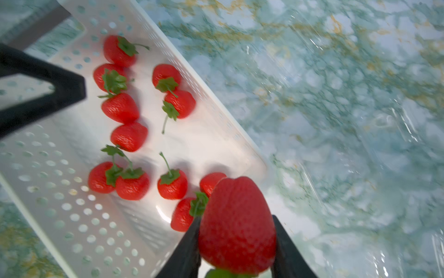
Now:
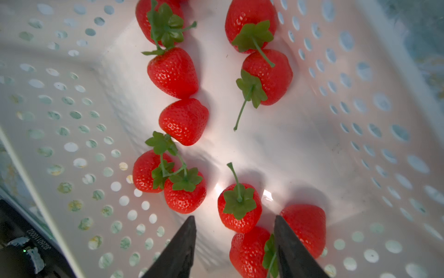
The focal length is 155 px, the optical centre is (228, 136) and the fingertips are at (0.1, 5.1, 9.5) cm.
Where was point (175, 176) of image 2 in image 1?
[124, 173]
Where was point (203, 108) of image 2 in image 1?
[143, 127]
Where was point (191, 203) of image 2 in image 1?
[138, 188]
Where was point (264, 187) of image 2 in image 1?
[189, 171]
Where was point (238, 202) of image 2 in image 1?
[169, 178]
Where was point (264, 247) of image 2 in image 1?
[190, 204]
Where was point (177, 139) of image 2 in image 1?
[124, 148]
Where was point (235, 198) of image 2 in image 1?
[168, 176]
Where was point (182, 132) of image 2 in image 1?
[128, 141]
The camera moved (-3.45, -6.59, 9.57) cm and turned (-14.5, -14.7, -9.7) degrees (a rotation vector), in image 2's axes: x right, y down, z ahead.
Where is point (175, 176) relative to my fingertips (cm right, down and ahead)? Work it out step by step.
In image 1: (124, 173)
Lens distortion: small
With the camera's turn undone = (124, 173) rotated by (14.5, 14.7, 9.7) degrees = (174, 119)
Disparity in y = 119 - 176 = -57 px
Pixels from centre = 119 - 136 = -17 px
Depth = (focal length · move down - pixels from centre · move ahead) / disparity = (155 · (-6.59) - (-17) · 9.57) / (-57) = (-1021.45 - (-162.69)) / (-57) = -858.76 / (-57) = 15.1 cm
Right of the camera ≈ -5.2 cm
Down from the camera ≈ 3.6 cm
From the fingertips = (right, down, depth) - fingertips = (-5.2, 3.6, 15.1) - (0.1, 5.1, 9.5) = (-5.3, -1.5, 5.6) cm
Would closing now pinch that exact spot? no
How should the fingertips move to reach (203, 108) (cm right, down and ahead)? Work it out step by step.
In image 1: (143, 127)
Lens distortion: small
With the camera's turn undone = (143, 127) rotated by (14.5, 14.7, 9.7) degrees = (192, 78)
Disparity in y = 78 - 108 = -30 px
Pixels from centre = 78 - 136 = -58 px
Depth = (focal length · move down - pixels from centre · move ahead) / disparity = (155 · (-6.59) - (-58) · 9.57) / (-30) = (-1021.45 - (-555.06)) / (-30) = -466.39 / (-30) = 15.5 cm
Right of the camera ≈ -2.6 cm
Down from the camera ≈ -2.6 cm
From the fingertips = (right, down, depth) - fingertips = (-2.6, -2.6, 15.5) - (0.1, 5.1, 9.5) = (-2.7, -7.7, 6.0) cm
Would closing now pinch that exact spot? no
